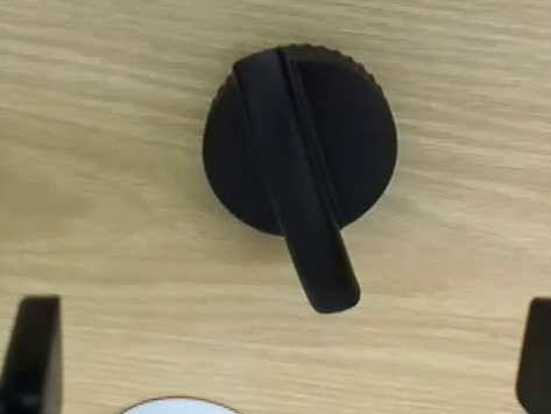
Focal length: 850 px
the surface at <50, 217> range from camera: 34 centimetres
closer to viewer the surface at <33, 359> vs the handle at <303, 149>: the surface at <33, 359>
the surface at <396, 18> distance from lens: 31 centimetres
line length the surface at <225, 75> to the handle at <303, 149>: 6 centimetres
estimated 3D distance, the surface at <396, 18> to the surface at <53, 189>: 14 centimetres
